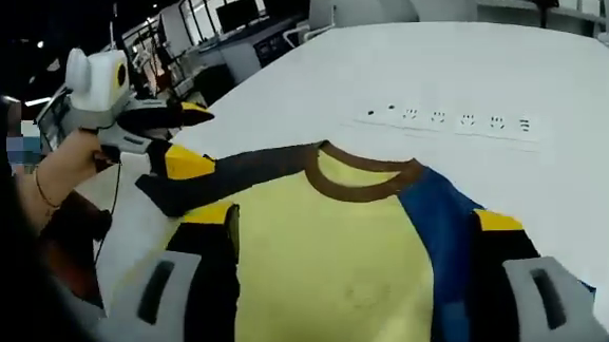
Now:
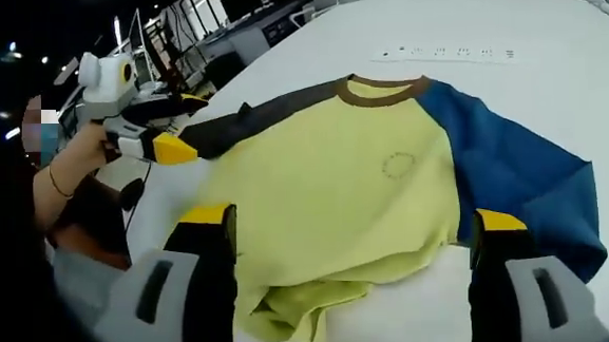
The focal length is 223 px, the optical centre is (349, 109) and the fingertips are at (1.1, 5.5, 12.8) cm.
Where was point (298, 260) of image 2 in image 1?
out of view
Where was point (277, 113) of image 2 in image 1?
[236, 180]
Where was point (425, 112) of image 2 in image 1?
[410, 221]
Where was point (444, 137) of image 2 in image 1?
[428, 268]
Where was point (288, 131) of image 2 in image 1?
[245, 211]
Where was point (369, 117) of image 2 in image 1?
[339, 215]
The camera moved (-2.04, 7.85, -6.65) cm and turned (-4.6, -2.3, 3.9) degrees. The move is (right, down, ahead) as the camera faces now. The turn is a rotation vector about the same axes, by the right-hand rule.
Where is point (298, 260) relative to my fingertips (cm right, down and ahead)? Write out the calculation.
Same point in image 1: out of view, so can't triangulate
Depth by eye: about 15.5 cm
Right of the camera: about -4.4 cm
Down from the camera: about 12.9 cm
From the fingertips = (right, down, depth) - fingertips = (-4.4, 12.9, 15.5) - (1.1, 5.5, 12.8) = (-5.5, 7.4, 2.7) cm
Would the fingertips close on that exact spot? no
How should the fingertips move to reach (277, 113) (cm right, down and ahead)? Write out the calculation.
Same point in image 1: (236, 180)
Lens distortion: too large to triangulate
Depth by eye: about 34.4 cm
Right of the camera: about -11.6 cm
Down from the camera: about 0.7 cm
From the fingertips = (right, down, depth) - fingertips = (-11.6, 0.7, 34.4) - (1.1, 5.5, 12.8) = (-12.7, -4.8, 21.6) cm
Would the fingertips close on that exact spot? no
